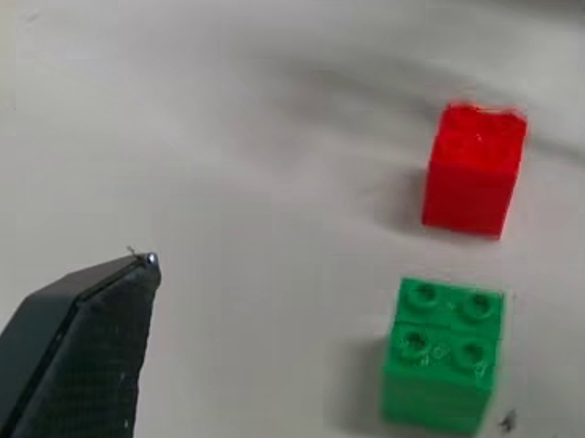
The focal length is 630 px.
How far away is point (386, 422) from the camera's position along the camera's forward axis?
185mm

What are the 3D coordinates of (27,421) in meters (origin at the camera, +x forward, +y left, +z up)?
(0.061, 0.026, -0.020)

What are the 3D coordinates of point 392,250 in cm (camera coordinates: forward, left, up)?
(22.4, -3.6, -1.1)

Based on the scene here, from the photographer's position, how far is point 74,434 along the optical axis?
0.069m

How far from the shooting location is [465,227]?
8.69 inches

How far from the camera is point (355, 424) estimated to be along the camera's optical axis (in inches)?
7.30

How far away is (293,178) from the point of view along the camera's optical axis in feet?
0.808

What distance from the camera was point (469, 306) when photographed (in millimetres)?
166

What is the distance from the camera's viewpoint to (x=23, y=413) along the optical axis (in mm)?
62

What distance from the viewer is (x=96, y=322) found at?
0.077m

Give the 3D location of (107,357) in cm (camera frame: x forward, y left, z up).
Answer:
(8.0, 2.3, -1.7)

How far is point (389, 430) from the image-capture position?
0.183m
